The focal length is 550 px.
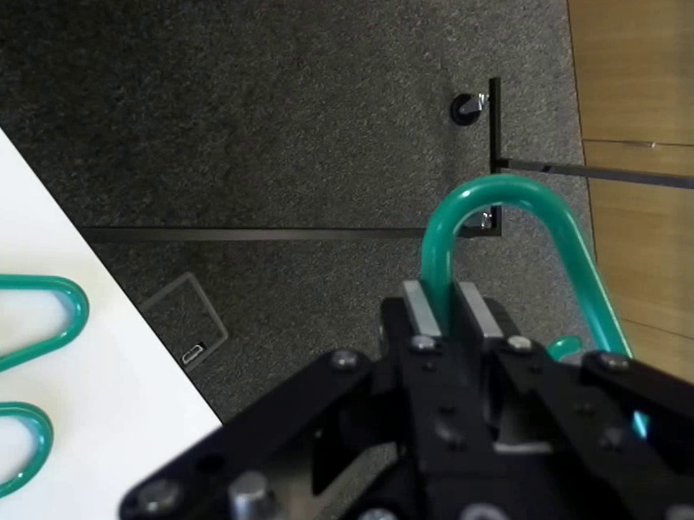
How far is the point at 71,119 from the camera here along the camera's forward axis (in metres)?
0.991

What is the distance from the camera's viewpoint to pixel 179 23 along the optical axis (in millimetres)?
1095

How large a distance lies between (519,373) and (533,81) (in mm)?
2157

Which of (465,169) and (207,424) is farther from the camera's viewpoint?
(465,169)

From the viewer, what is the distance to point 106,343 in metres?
0.354

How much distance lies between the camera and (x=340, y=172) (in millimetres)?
1481

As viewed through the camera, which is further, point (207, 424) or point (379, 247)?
point (379, 247)

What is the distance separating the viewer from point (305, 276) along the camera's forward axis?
1476 millimetres

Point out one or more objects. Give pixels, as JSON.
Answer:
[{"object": "green plastic hanger", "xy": [439, 247]}]

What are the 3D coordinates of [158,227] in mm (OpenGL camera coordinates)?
(-390, 67, -1128)

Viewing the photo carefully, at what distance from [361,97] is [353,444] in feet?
4.720

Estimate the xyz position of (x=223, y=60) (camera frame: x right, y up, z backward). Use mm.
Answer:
(-266, 431, -1176)

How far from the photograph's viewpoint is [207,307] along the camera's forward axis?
1.280m

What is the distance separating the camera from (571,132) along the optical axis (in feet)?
7.650

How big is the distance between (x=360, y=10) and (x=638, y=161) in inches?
58.85

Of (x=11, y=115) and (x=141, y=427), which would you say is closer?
(x=141, y=427)

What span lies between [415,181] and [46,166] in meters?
1.049

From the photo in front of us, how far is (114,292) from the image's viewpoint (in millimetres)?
351
